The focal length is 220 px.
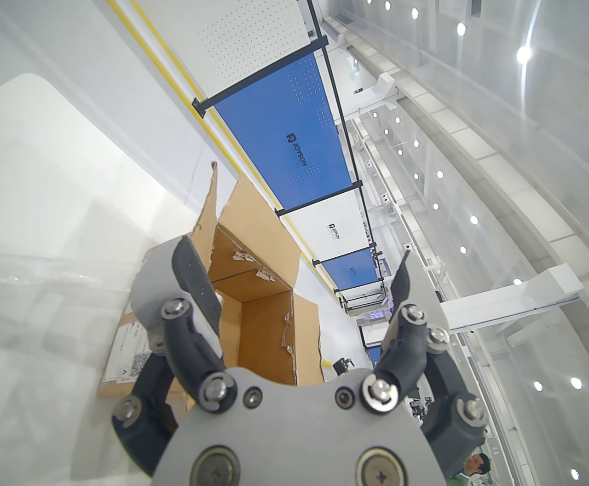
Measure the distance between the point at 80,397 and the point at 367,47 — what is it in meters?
8.750

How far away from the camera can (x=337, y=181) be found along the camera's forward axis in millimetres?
2610

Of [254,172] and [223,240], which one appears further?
[254,172]

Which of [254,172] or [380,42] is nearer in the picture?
[254,172]

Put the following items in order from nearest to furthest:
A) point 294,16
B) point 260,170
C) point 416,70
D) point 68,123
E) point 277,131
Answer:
point 68,123 → point 294,16 → point 277,131 → point 260,170 → point 416,70

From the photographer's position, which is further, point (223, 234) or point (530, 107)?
point (530, 107)

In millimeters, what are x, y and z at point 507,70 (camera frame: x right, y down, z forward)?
(3638, -3028, 3404)

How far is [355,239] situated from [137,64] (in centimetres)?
309.8

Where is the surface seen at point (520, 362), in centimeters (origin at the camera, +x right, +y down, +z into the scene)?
(528.2, 287.7, 480.4)

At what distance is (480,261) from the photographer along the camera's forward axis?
5.331 meters

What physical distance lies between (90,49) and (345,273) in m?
4.065

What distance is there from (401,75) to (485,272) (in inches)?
221.43

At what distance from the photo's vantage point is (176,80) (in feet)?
5.452

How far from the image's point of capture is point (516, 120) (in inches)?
145.48

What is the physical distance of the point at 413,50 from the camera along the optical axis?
17.088 ft

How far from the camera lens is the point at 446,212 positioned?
590.9 cm

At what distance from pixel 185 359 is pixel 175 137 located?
1862 millimetres

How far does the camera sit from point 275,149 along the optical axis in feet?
7.520

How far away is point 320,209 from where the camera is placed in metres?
2.984

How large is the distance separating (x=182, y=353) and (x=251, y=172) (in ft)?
8.667

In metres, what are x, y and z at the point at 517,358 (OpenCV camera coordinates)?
(5.285, 2.820, 4.881)

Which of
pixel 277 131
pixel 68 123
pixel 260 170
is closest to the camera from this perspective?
pixel 68 123

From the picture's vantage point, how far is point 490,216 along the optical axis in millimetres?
4682
